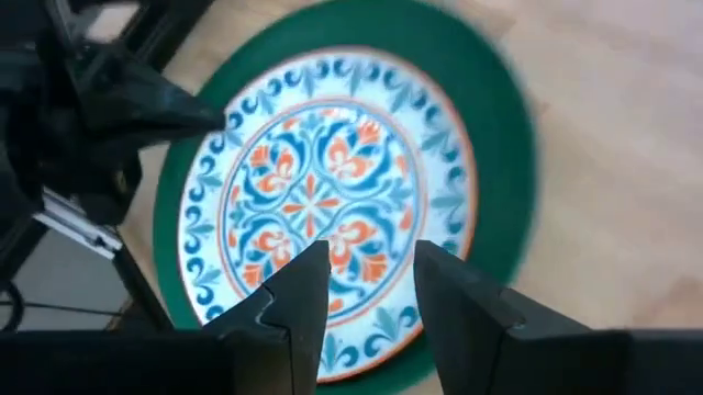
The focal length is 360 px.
Seen from the wrist camera, the green plate @ (403, 29) sits off the gripper axis vertically, at 2.9 inches up.
The along-axis distance from the fingertips to the green plate @ (403, 29) works out to 5.7 inches.
The distance separating the patterned plate @ (337, 164) from the fingertips is 5.3 inches.
